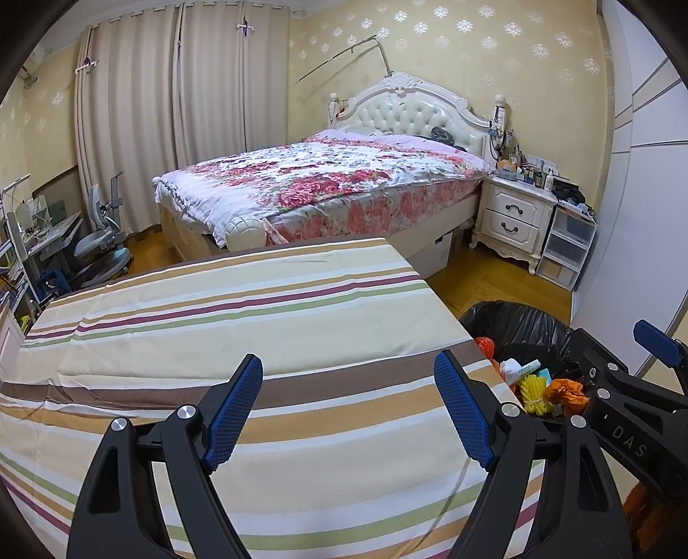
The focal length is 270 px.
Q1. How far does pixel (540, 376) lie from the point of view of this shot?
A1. 35.1 centimetres.

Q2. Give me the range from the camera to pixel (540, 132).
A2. 131.1 centimetres.

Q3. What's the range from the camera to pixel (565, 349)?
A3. 33.5 centimetres.

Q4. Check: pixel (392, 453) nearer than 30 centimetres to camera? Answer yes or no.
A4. Yes.

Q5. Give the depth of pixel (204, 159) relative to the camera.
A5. 223.7 centimetres.

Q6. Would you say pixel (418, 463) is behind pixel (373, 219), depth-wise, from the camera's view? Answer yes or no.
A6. No.

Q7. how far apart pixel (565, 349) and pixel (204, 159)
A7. 304.8 centimetres.

